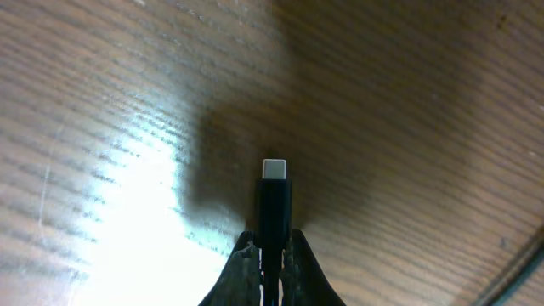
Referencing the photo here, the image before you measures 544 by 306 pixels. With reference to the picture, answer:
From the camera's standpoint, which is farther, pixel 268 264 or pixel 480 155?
pixel 480 155

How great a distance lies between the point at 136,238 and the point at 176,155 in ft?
0.118

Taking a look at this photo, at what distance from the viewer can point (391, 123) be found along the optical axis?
0.099 metres

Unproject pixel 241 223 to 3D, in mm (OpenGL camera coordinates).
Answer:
(-10, -27, -104)

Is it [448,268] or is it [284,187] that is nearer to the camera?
[284,187]

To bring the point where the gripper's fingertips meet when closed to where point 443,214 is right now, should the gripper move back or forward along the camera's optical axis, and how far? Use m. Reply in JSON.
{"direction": "forward", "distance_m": 0.017}

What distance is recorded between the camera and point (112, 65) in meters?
0.085

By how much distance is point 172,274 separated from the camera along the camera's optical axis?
0.107 m

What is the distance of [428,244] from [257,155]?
8.3cm

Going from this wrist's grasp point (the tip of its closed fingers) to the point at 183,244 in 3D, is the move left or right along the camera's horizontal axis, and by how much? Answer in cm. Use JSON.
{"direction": "left", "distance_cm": 3.3}

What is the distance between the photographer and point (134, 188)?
9.7cm

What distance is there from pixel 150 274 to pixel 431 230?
115mm

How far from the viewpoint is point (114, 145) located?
92mm

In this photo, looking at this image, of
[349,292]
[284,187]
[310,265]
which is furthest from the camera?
[349,292]

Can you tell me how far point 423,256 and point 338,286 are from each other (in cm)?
3.8

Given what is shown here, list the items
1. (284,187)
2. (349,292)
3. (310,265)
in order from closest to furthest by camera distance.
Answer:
(310,265), (284,187), (349,292)

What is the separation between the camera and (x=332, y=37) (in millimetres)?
89

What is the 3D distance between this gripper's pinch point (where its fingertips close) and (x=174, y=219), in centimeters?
3.7

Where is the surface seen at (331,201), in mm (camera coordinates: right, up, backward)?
(24, -19, -105)

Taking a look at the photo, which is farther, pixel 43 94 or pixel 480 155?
pixel 480 155

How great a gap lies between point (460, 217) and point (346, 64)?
80 millimetres

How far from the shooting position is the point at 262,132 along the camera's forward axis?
9.6cm

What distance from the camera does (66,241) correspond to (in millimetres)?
99

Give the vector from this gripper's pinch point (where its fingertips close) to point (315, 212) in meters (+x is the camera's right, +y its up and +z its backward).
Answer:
(0.018, 0.012, -0.011)

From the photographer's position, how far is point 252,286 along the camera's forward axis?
0.066 m

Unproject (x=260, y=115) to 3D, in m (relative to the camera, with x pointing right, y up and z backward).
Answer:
(-0.003, 0.012, -0.094)

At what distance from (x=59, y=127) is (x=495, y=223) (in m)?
0.170
